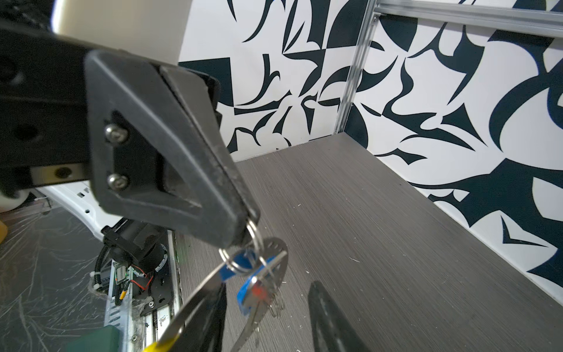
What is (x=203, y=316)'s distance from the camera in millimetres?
62

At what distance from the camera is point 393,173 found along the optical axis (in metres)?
0.676

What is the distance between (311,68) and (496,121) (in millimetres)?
497

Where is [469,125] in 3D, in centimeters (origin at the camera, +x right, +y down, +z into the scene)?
(51.2, -12.5, 50.0)

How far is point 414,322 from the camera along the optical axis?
377mm

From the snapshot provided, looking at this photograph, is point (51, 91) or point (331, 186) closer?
point (51, 91)

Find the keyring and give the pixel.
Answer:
(254, 238)

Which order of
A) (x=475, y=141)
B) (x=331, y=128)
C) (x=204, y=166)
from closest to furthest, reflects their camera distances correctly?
(x=204, y=166) < (x=475, y=141) < (x=331, y=128)

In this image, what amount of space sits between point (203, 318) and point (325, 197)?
56.2cm

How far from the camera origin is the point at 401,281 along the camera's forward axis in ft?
1.407

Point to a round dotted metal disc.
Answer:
[276,250]

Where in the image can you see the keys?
(258,286)

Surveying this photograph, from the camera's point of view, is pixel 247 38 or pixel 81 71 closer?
pixel 81 71

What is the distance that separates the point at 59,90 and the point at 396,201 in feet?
2.286

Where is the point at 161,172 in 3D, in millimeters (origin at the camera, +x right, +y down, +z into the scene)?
(-55, -3, 103)

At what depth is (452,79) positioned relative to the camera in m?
0.509

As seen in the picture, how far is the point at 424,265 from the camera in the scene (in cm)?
45.6

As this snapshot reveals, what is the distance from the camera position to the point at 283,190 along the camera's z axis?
603mm

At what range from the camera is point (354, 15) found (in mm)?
628

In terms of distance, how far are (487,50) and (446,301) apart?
52.2 cm
